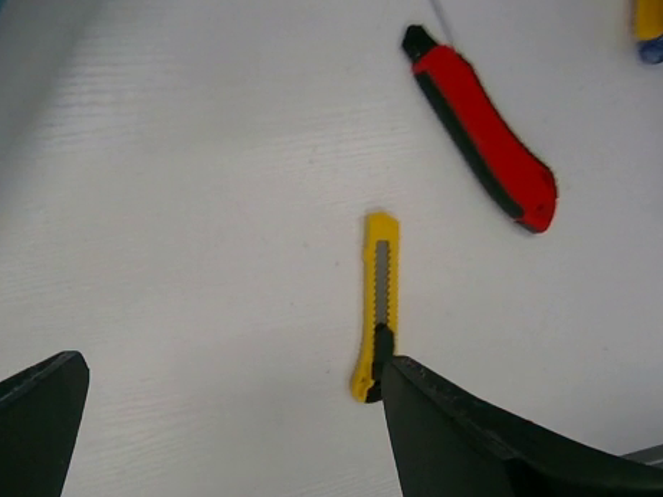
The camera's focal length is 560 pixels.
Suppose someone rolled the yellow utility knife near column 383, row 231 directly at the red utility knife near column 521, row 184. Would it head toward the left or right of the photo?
Right

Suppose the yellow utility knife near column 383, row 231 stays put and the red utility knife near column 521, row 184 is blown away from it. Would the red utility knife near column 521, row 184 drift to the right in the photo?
Yes

